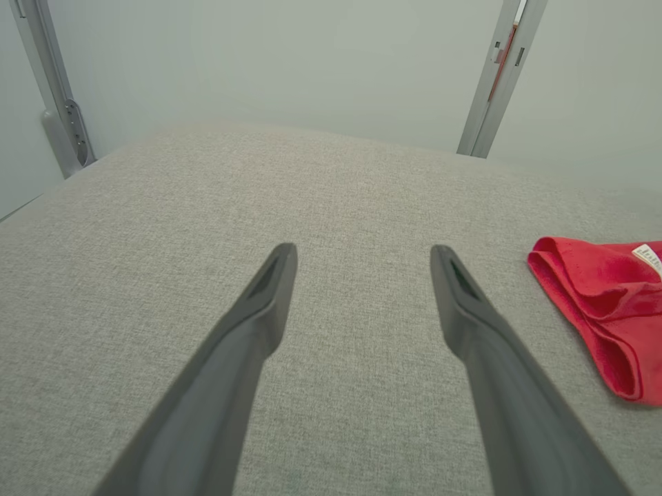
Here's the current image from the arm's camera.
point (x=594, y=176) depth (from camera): 0.752 meters.
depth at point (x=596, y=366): 0.206 meters.
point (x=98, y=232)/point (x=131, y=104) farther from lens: Point (x=131, y=104).
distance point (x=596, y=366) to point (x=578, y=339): 0.023 meters.
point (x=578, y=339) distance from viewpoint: 0.225 meters.
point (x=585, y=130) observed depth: 0.697 meters.
